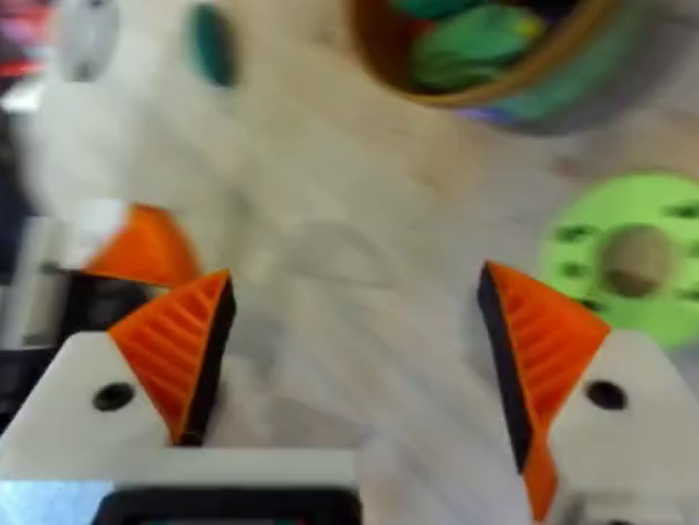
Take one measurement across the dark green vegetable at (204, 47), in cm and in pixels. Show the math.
Actual size ≈ 3.9 cm
Edges: (190, 50), (231, 42)
Apparent size = √((231 − 190)² + (50 − 42)²) = 42 px
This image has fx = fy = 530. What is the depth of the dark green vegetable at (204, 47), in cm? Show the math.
Distance from the camera = focal length × actual size / apparent size = 530 × 3.9 / 42 = 49.2 cm
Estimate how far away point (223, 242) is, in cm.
48.6
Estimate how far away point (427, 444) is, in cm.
34.6
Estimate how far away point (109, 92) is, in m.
0.64
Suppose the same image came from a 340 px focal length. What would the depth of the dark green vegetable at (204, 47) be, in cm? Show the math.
Distance from the camera = focal length × actual size / apparent size = 340 × 3.9 / 42 = 31.6 cm
